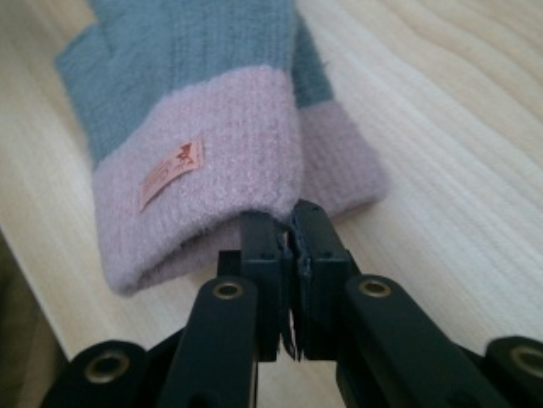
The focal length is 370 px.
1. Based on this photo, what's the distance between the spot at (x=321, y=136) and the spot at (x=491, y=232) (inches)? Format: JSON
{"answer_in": 3.3}
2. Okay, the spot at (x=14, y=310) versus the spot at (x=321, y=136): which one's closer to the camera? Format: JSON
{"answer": "spot at (x=321, y=136)"}
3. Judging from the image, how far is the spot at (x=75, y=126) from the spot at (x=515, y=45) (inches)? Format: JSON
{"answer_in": 8.8}
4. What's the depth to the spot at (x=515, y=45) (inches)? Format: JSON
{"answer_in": 7.2}
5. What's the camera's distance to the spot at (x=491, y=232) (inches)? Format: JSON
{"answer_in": 6.5}
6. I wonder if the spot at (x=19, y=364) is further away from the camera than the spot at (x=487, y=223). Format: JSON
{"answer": true}
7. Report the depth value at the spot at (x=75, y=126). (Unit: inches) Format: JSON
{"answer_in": 7.4}
